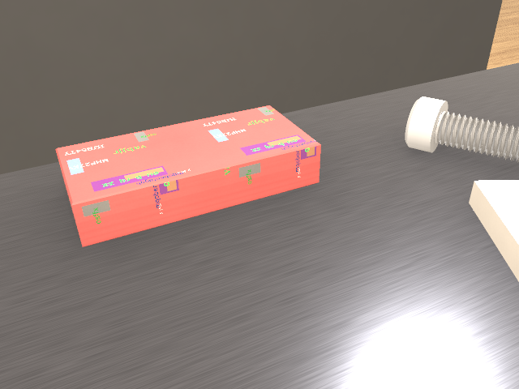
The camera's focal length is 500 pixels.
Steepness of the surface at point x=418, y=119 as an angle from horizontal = 60°
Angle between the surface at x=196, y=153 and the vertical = 90°
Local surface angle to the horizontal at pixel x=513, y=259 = 90°
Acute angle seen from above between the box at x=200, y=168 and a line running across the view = 25°
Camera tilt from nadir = 57°
